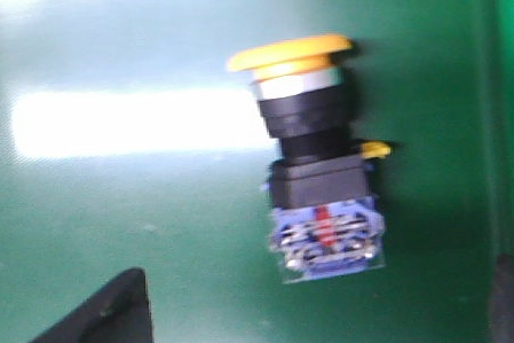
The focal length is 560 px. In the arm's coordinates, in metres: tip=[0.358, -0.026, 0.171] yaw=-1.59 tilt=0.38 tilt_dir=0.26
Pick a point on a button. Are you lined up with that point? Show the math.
Button: pixel (310, 160)
Going straight down, the gripper lands at: (349, 253)
Gap right in the image ≈ -0.011 m
Gap up in the image ≈ 0.030 m
Image right, in the arm's axes = (cos(yaw), sin(yaw)) = (cos(-1.59), sin(-1.59)) = (-0.019, -1.000)
Image up, in the arm's axes = (-sin(yaw), cos(yaw)) = (1.000, -0.019)
Move = gap right × image right + gap up × image up = -0.011 × (-0.019, -1.000) + 0.030 × (1.000, -0.019) = (0.030, 0.010) m
Goal = tip + move = (0.358, -0.026) + (0.030, 0.010) = (0.388, -0.016) m
Distance to move = √(0.030² + 0.010²) = 0.032 m
Lined up (within 0.02 m)? 0.032 ≥ 0.02, so no
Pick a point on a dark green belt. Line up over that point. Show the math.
Dark green belt: pixel (126, 211)
Going straight down, the gripper lands at: (349, 253)
Gap right in the image ≈ -0.082 m
Gap up in the image ≈ 0.011 m
Image right, in the arm's axes = (cos(yaw), sin(yaw)) = (cos(-1.59), sin(-1.59)) = (-0.019, -1.000)
Image up, in the arm's axes = (-sin(yaw), cos(yaw)) = (1.000, -0.019)
Move = gap right × image right + gap up × image up = -0.082 × (-0.019, -1.000) + 0.011 × (1.000, -0.019) = (0.013, 0.082) m
Goal = tip + move = (0.358, -0.026) + (0.013, 0.082) = (0.371, 0.056) m
Distance to move = √(0.013² + 0.082²) = 0.083 m
Lined up before the move (within 0.02 m)? 0.083 ≥ 0.02, so no
